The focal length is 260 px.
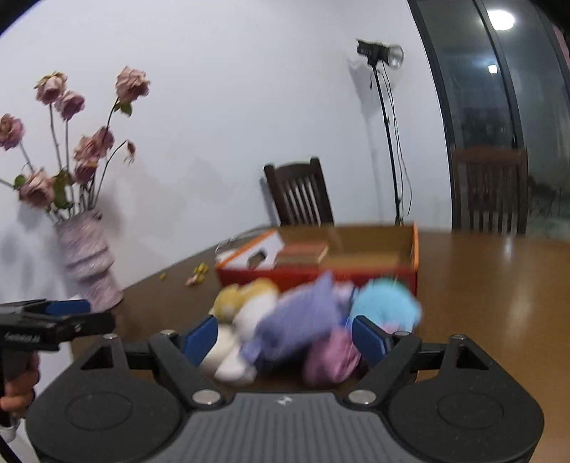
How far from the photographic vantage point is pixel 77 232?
1.472ft

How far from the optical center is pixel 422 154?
5.256ft

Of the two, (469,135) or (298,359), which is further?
(469,135)

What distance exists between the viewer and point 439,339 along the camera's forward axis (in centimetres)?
26.3

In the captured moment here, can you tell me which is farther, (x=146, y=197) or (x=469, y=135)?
(x=469, y=135)

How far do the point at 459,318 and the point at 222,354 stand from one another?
0.990 ft

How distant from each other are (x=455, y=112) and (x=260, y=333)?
2.028 metres

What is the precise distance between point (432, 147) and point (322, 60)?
962mm

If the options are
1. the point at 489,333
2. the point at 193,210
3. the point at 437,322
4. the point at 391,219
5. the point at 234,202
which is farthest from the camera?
the point at 391,219

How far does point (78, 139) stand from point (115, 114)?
0.135 meters

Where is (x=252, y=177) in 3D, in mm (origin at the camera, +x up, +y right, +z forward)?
(316, -126, 998)

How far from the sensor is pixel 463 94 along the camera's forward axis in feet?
4.239

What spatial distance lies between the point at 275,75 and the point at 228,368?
1.240 metres

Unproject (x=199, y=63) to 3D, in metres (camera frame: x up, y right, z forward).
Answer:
(0.711, -0.309, 0.738)

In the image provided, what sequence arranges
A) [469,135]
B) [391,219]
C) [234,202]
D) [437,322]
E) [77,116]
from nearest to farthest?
[437,322] → [77,116] → [234,202] → [469,135] → [391,219]

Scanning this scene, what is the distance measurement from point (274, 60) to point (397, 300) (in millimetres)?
1253

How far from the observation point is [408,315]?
26.8 cm

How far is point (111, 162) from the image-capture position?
58.9 cm

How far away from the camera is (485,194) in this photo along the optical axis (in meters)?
0.998

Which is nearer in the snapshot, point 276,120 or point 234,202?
point 234,202

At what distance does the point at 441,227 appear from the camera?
5.655 ft

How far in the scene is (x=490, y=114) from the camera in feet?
4.024

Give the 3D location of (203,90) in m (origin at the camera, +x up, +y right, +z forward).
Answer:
(0.599, -0.289, 0.774)
